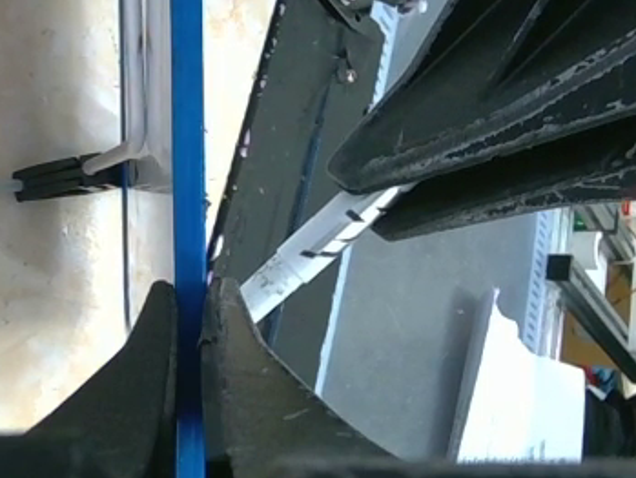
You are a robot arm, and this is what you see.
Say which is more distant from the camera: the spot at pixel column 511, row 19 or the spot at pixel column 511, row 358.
the spot at pixel column 511, row 358
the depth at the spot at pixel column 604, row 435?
115 centimetres
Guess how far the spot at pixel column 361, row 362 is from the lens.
55 centimetres
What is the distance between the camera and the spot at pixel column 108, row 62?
36 centimetres
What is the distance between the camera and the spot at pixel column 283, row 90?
48 centimetres
